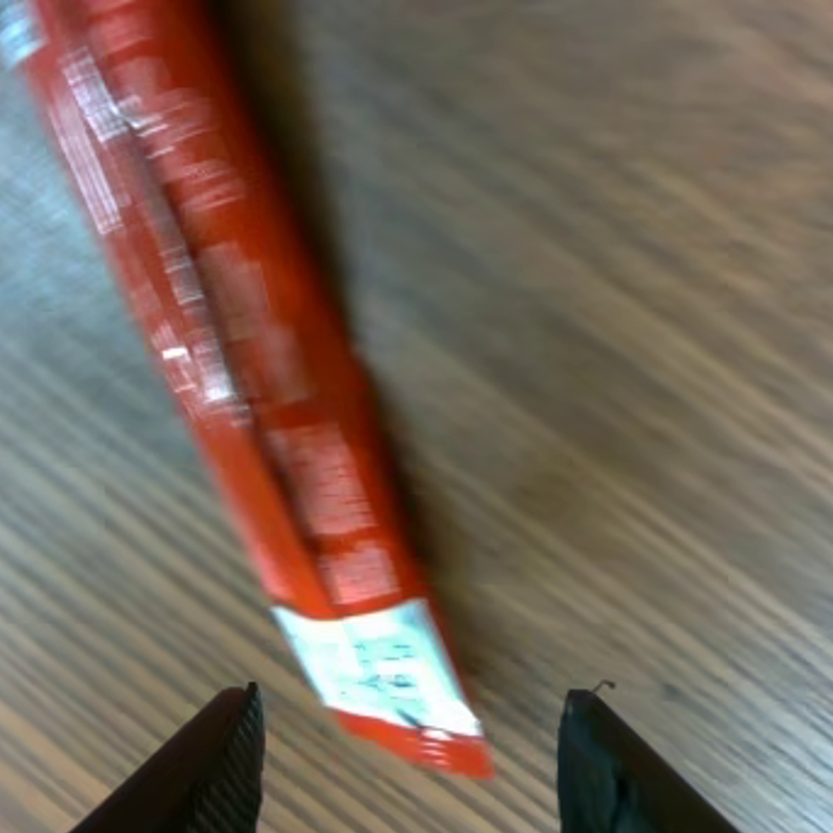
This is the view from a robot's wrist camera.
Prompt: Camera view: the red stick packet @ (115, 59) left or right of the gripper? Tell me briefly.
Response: Looks like left.

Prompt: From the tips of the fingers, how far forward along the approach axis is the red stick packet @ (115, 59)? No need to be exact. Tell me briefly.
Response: Approximately 31 mm.

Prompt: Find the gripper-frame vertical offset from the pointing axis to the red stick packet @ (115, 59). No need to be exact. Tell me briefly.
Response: Just 73 mm up.

